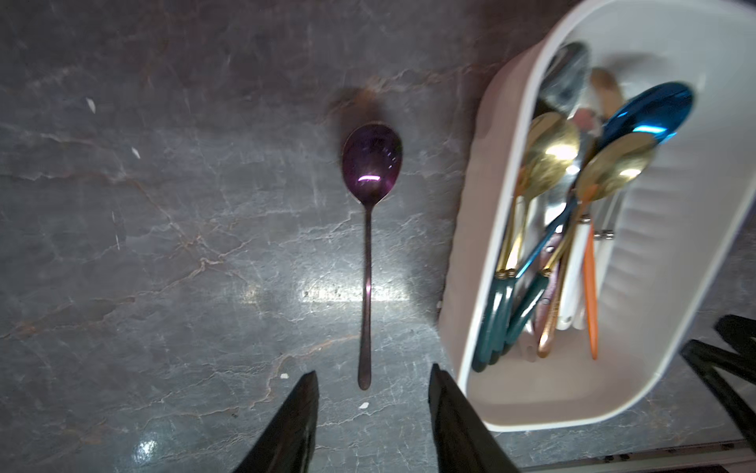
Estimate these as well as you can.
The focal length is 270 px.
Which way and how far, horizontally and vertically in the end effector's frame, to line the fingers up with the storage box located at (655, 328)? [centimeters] 20.9 centimeters right, 5.9 centimeters down
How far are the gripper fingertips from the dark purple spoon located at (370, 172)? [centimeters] 10.9 centimeters
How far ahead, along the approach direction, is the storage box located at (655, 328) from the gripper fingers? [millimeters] 84 millimeters
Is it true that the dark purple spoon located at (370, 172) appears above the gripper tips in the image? yes
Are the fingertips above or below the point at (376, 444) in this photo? above
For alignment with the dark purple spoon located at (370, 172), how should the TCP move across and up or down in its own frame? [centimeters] 0.3 centimeters left, 4.7 centimeters up
